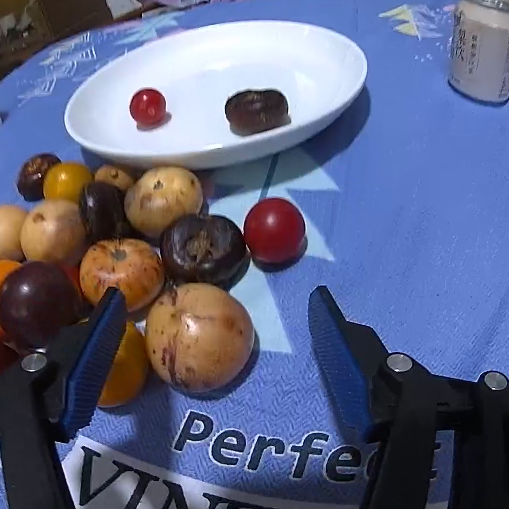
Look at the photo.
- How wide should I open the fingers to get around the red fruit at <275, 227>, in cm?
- Looks like 2.9 centimeters.
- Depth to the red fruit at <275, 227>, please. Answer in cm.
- 16.0 centimeters, roughly.
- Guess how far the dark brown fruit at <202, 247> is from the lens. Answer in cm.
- Looks like 16.5 centimeters.
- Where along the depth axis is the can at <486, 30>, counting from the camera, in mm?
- Somewhere near 195 millimeters.
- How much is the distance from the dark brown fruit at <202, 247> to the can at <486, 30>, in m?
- Somewhere around 0.272 meters.
